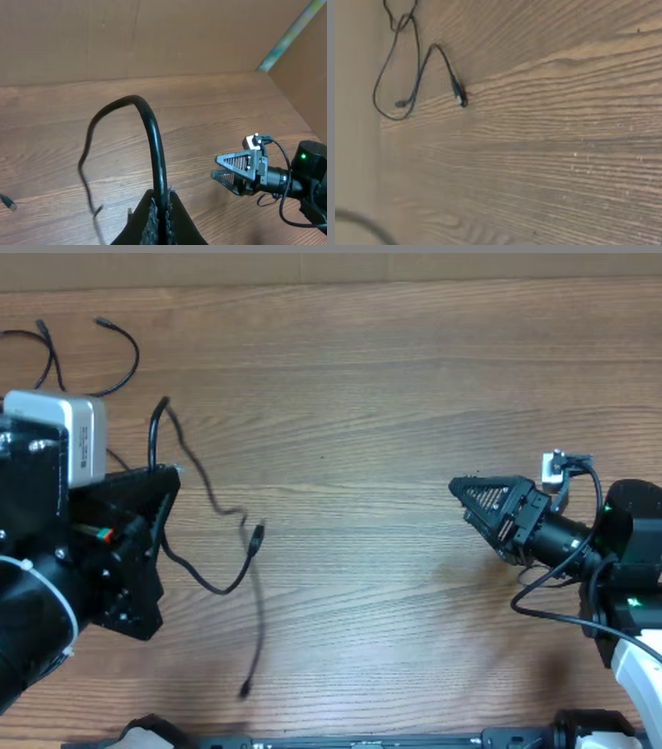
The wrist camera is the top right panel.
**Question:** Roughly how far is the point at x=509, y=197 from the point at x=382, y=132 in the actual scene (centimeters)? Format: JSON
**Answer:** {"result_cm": 54.7}

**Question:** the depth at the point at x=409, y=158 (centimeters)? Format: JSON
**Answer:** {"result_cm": 79.1}

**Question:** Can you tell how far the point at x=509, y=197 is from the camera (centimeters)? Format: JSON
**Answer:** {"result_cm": 47.6}

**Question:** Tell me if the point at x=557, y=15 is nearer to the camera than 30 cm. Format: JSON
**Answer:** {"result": false}

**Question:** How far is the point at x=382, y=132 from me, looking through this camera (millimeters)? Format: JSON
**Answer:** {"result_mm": 959}

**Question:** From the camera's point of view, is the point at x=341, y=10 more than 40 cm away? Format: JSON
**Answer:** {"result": true}

